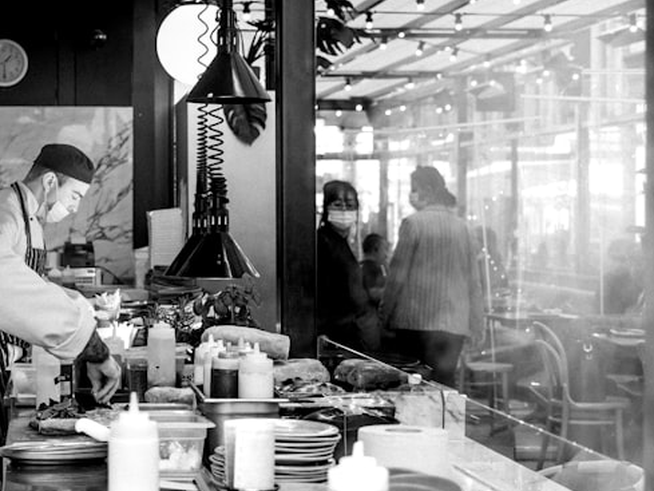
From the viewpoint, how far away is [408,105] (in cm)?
2341

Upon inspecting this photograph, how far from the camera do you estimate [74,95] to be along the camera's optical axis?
35.8 ft

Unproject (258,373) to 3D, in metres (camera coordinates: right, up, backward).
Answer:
(-0.21, -0.39, -4.06)

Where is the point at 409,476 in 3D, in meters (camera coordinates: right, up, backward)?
(0.14, -0.38, -2.18)

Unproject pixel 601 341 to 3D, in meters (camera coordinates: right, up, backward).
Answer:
(1.87, -0.66, -8.95)

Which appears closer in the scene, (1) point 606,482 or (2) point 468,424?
(1) point 606,482

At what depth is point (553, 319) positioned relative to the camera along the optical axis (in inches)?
412

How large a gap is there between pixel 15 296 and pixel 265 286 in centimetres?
397

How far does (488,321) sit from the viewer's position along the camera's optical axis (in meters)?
12.4

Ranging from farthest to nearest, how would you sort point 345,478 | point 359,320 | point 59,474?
point 359,320
point 59,474
point 345,478

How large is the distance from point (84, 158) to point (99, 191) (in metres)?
4.30

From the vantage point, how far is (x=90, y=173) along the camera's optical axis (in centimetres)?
663

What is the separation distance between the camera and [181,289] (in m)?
7.39

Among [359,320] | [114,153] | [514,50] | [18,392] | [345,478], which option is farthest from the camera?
[514,50]

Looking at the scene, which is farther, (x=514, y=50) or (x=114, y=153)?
(x=514, y=50)

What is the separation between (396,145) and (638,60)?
32.6ft

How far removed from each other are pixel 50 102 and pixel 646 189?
31.3 feet

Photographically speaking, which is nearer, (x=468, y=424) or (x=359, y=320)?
(x=468, y=424)

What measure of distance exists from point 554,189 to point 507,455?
13.8 m

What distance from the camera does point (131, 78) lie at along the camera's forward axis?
11.0 metres

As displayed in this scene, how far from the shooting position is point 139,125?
1083 cm

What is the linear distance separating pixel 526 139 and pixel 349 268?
9.92 m

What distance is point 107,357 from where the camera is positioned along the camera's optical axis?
4.13 meters
